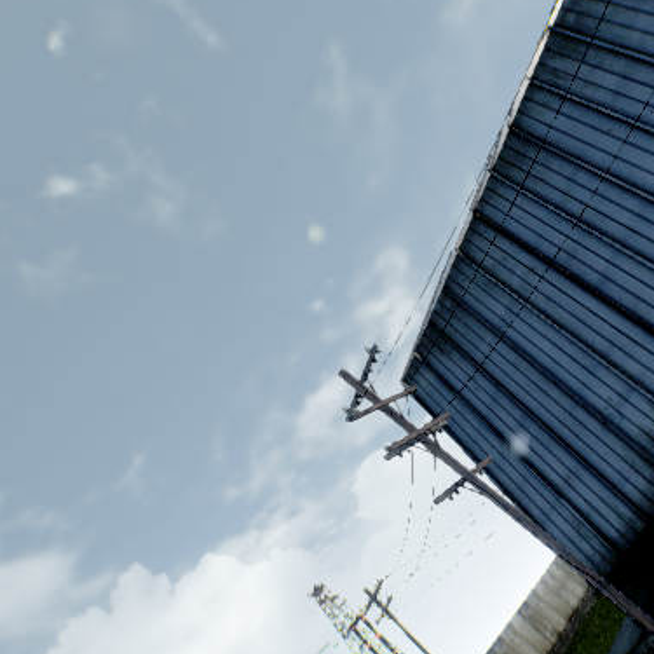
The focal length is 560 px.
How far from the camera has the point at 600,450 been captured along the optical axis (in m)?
14.8

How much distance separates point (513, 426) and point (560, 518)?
3061 millimetres

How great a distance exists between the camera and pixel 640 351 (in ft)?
44.7

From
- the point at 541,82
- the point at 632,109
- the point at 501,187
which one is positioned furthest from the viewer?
the point at 501,187

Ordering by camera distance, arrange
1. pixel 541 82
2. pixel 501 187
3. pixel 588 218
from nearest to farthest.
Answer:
1. pixel 588 218
2. pixel 541 82
3. pixel 501 187

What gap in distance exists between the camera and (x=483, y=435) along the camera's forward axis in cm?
1831

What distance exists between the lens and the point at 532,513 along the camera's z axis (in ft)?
55.2

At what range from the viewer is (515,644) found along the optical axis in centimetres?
3230

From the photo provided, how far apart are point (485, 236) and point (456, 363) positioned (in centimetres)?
456

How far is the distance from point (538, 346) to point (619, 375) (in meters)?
2.75

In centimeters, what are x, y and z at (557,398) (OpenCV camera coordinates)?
(702, 215, 1582)

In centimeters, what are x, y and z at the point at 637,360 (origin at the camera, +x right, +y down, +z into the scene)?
(833, 89, 1371)

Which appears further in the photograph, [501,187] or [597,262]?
[501,187]

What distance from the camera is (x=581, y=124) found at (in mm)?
14603

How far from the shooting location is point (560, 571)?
3787 cm

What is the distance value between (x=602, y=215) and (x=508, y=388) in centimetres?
610

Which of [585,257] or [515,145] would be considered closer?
[585,257]

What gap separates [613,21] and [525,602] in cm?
3415

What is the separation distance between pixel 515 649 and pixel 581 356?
25350 millimetres

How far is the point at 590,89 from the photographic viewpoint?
1432 centimetres

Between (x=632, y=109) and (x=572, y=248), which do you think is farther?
(x=572, y=248)

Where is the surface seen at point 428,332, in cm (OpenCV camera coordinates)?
(397, 21, 2023)

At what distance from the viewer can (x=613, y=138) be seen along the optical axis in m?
13.9
